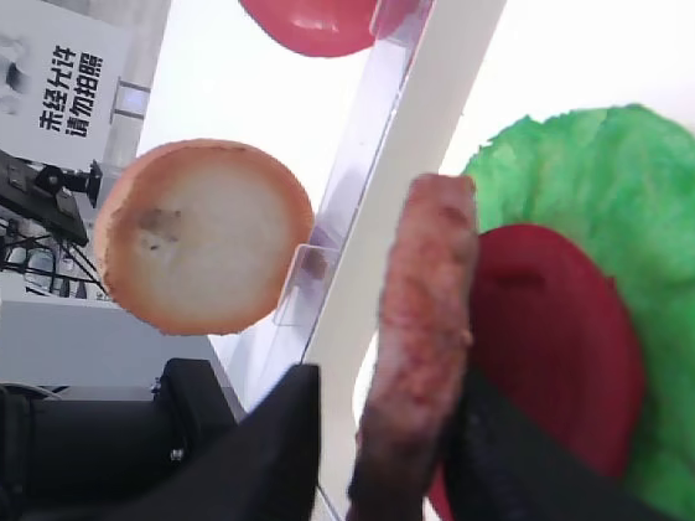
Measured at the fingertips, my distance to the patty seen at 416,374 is 0.028 meters.
